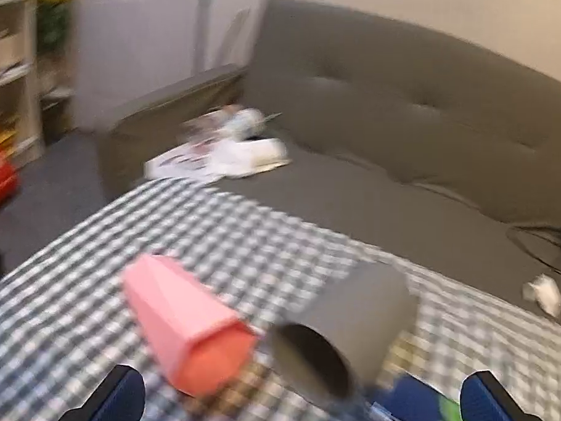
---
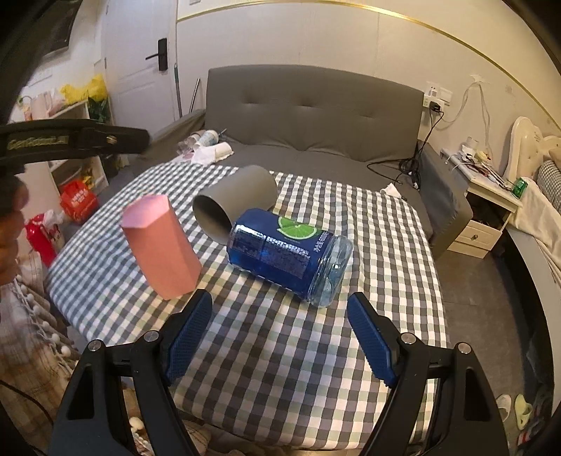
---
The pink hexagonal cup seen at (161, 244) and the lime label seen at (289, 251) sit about 4.4 inches from each other.
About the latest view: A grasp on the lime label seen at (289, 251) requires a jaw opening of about 2.4 inches.
